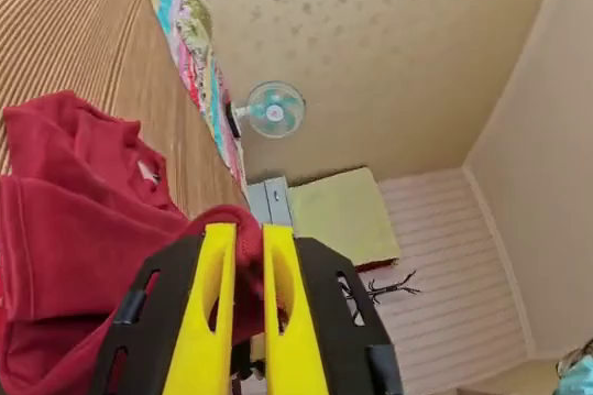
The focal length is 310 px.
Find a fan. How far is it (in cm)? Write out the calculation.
Location: (273, 109)
Opposite edges: (252, 90), (293, 132)
Apparent size = √((293 − 252)² + (132 − 90)²) = 59 px
Real size ≈ 41.3 cm
Depth = focal length × real size ÷ apparent size = 310 × 41.3 ÷ 59 = 217.0 cm
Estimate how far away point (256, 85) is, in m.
2.221
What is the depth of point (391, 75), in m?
2.245
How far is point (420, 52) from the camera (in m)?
2.035
